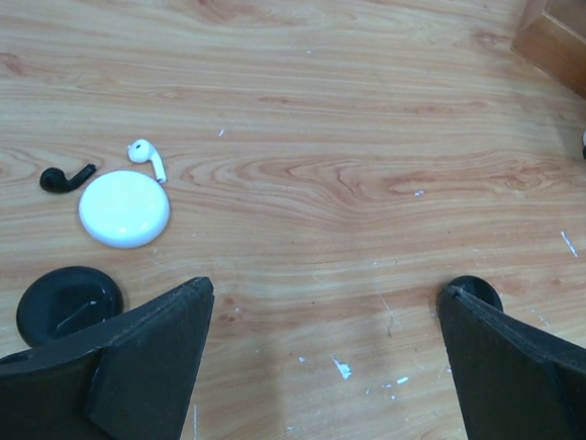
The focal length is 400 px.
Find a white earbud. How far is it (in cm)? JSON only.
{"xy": [142, 151], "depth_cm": 26.0}
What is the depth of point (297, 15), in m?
0.37
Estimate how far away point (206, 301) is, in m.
0.15
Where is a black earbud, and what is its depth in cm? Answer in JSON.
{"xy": [53, 181], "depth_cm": 23.2}
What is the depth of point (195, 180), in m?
0.27
